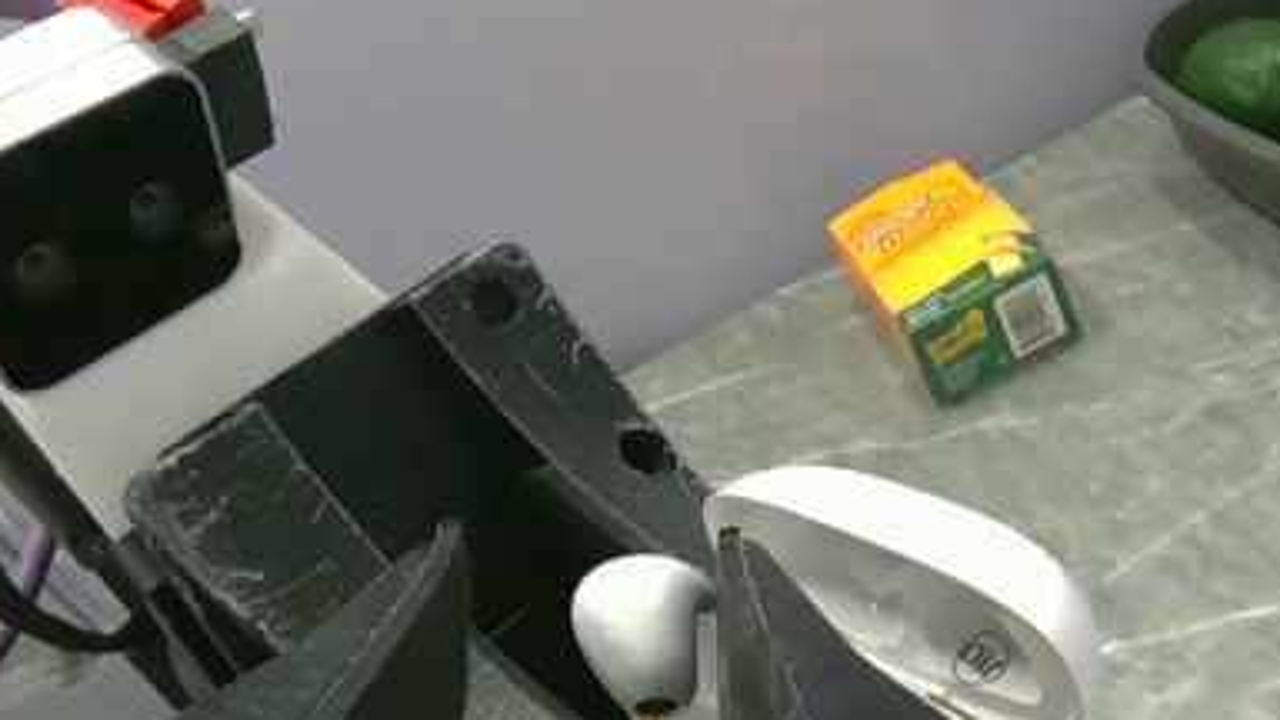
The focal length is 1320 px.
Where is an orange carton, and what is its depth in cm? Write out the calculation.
Pixel: (955, 268)
Opposite edges: (888, 321), (1029, 227)
Size in the image = √((1029 − 888)² + (321 − 227)²) = 169 px
Physical size ≈ 7.6 cm
Depth = focal length × physical size / size in the image = 1320 × 7.6 / 169 = 59.4 cm
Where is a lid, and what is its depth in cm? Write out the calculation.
Pixel: (938, 591)
Opposite edges: (724, 490), (1094, 675)
Size in the image = √((1094 − 724)² + (675 − 490)²) = 414 px
Physical size ≈ 5.0 cm
Depth = focal length × physical size / size in the image = 1320 × 5.0 / 414 = 15.9 cm
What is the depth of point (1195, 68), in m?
0.597
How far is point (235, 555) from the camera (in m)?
0.173
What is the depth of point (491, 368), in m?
0.194
